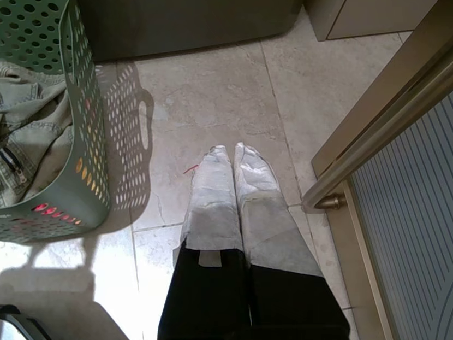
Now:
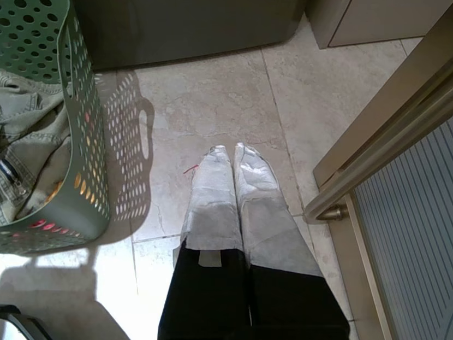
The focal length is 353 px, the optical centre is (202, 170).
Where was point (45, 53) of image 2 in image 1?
[46, 44]
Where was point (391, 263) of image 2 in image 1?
[387, 249]
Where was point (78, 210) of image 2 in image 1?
[79, 195]
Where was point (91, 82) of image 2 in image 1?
[92, 72]
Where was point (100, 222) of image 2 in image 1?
[100, 210]
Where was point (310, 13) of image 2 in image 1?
[308, 6]
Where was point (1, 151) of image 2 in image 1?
[2, 139]
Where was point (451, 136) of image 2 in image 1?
[446, 119]
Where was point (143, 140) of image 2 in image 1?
[143, 131]
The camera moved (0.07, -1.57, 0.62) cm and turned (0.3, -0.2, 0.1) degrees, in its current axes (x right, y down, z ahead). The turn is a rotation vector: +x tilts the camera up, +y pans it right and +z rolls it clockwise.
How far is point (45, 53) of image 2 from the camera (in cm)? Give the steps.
Match in image 1: (46, 44)
Lens distortion: small
Corrected for the turn = (46, 44) rotated by (-0.3, 0.2, -0.1) degrees = (48, 47)
Disparity in y = 47 - 53 = -6 px, too small to triangulate
Depth ≈ 63.1 cm
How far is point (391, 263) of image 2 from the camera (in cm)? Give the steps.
Match in image 1: (387, 249)
Lens distortion: small
Corrected for the turn = (387, 249) rotated by (-0.3, 0.2, -0.1) degrees = (389, 251)
Disparity in y = 251 - 263 = -12 px
Pixels from centre = 251 - 170 = 81 px
Depth = (focal length · move down - pixels from centre · move ahead) / disparity = (353 · (-1.57) - 81 · 0.62) / (-12) = (-554.21 - 50.22) / (-12) = -604.43 / (-12) = 50.4 cm
